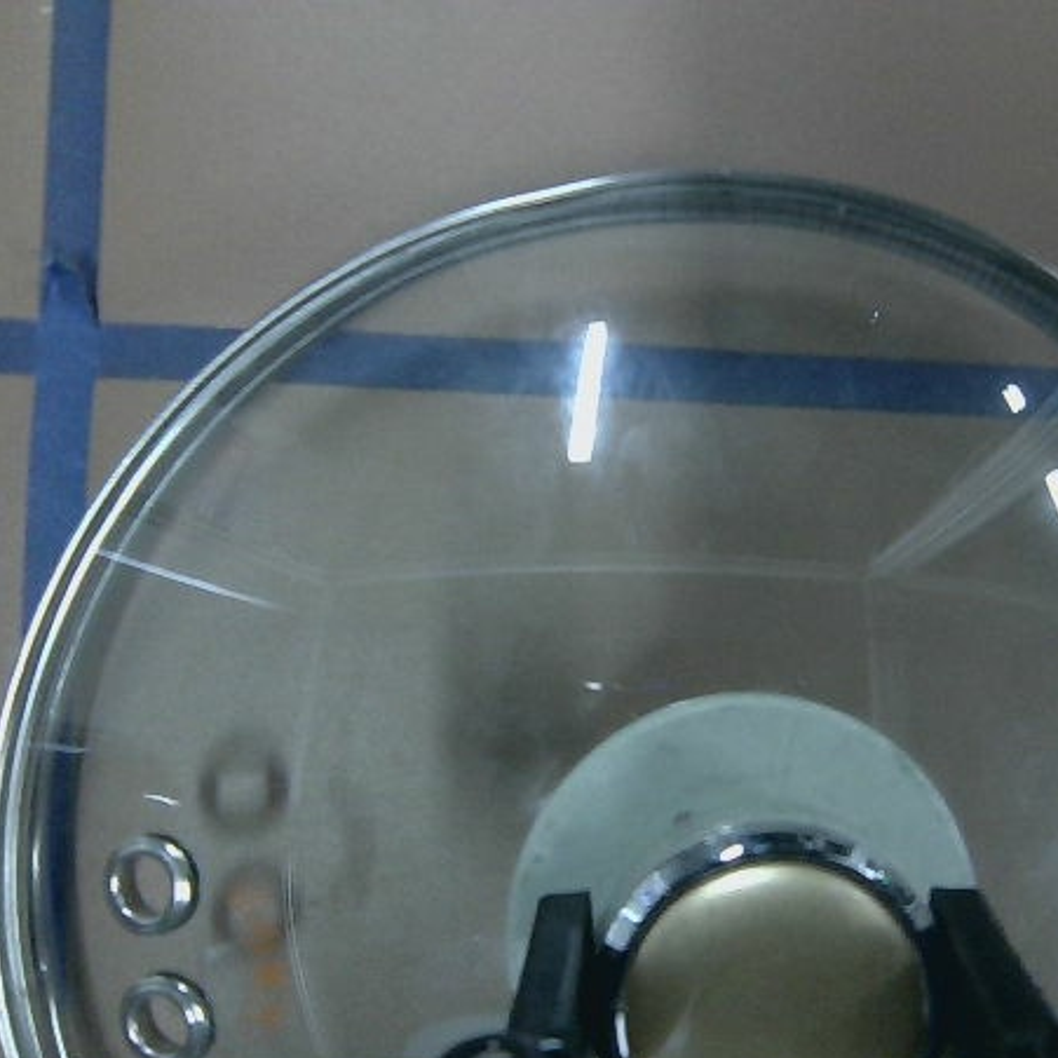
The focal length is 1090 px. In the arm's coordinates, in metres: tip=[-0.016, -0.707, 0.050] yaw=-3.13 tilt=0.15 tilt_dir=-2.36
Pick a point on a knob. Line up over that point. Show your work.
Knob: at (772, 972)
Where the gripper would land: (756, 956)
Offset right in the image ~ -0.002 m
Offset up in the image ~ 0.006 m
Image right, in the arm's axes = (cos(yaw), sin(yaw)) = (cos(-3.13), sin(-3.13)) = (-1.000, -0.012)
Image up, in the arm's axes = (-sin(yaw), cos(yaw)) = (0.012, -1.000)
Move = offset right * image right + offset up * image up = -0.002 * (-1.000, -0.012) + 0.006 * (0.012, -1.000) = (0.002, -0.006) m
Goal = tip + move = (-0.016, -0.707) + (0.002, -0.006) = (-0.014, -0.713) m
Distance to move = sqrt(0.002**2 + (-0.006)**2) = 0.006 m
Lined up to begin with (within 0.02 m)? 0.006 < 0.02, so yes
